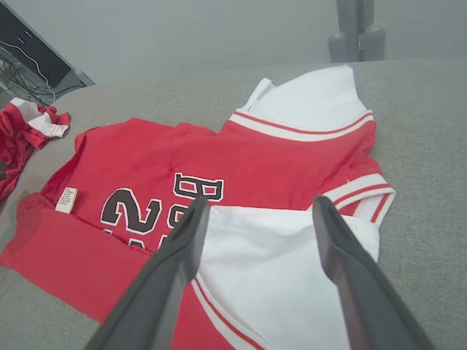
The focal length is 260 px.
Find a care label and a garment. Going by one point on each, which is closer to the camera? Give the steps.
Care label: pixel (66, 202), depth ≈ 31.5 cm
Garment: pixel (284, 155), depth ≈ 24.9 cm
Comparison: 24.9 < 31.5
Answer: garment
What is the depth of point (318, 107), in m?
0.266
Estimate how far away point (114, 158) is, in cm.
33.4
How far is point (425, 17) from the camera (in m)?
0.492
